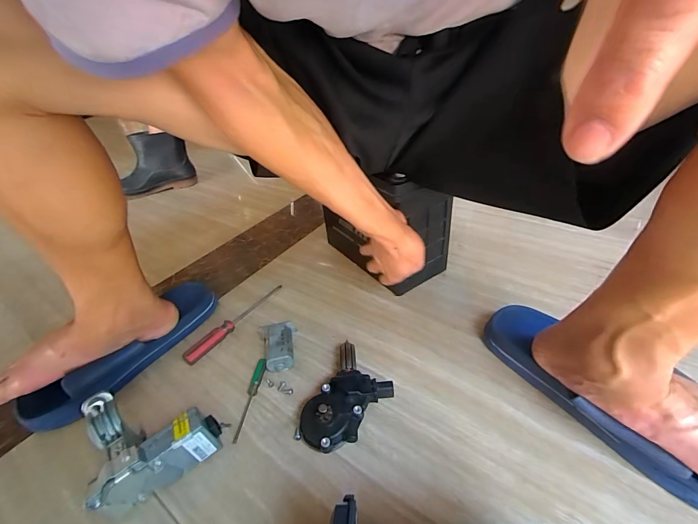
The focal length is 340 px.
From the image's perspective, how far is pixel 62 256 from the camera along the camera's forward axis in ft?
1.160

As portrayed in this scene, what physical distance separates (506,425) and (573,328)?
0.132 meters

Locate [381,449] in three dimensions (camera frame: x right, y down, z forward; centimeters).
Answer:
(3.6, 20.9, 37.7)

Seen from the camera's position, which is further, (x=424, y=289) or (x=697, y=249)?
(x=424, y=289)

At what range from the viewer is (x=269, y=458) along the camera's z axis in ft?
1.239

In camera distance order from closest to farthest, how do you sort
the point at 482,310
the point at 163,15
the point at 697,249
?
1. the point at 163,15
2. the point at 697,249
3. the point at 482,310

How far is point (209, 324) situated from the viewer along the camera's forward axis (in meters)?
0.563

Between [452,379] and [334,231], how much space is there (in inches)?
14.91

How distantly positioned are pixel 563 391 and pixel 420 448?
0.173 m

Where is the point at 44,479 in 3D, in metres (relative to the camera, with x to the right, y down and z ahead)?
(-0.349, 0.249, 0.386)

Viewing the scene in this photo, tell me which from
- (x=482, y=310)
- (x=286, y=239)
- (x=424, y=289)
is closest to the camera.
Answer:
(x=482, y=310)

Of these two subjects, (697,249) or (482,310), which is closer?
(697,249)

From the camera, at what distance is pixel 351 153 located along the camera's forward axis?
380mm

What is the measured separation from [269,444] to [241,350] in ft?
0.531

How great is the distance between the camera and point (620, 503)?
1.038 feet

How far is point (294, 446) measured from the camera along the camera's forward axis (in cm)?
38.8

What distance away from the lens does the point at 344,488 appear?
0.346 metres

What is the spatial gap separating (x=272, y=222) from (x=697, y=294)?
734 mm

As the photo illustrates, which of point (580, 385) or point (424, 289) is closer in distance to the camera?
point (580, 385)

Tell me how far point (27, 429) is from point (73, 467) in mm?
89

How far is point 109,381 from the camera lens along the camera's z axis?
44.4 centimetres

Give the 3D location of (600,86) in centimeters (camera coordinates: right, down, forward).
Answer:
(7.0, -4.9, 9.5)

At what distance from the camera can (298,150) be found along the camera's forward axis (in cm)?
31.2
